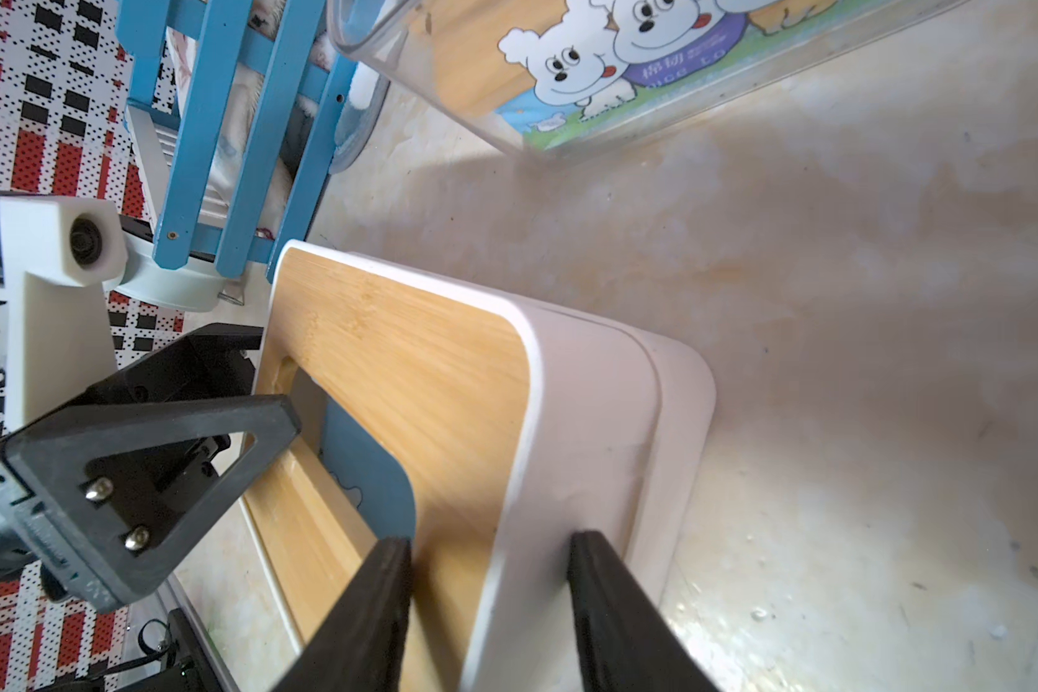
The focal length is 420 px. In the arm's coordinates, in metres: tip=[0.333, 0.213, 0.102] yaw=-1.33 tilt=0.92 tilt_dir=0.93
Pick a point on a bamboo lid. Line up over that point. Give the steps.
Bamboo lid: at (402, 350)
Spot straight below the gripper: (488, 567)
Offset right in the picture ≈ -0.022 m
Offset up in the picture ≈ 0.048 m
Picture right, in the arm's axes = (cos(yaw), sin(yaw)) = (cos(-1.33), sin(-1.33)) = (0.238, -0.971)
Picture up, in the arm's axes = (-sin(yaw), cos(yaw)) = (0.971, 0.238)
Move = offset right · picture right + offset up · picture up = -0.022 · (0.238, -0.971) + 0.048 · (0.971, 0.238) = (0.041, 0.033) m
Goal = tip + move = (0.333, 0.213) + (0.041, 0.033) = (0.374, 0.246) m
Length of the move = √(0.041² + 0.033²) = 0.053 m
Lined up already (within 0.02 m)? 0.053 ≥ 0.02, so no
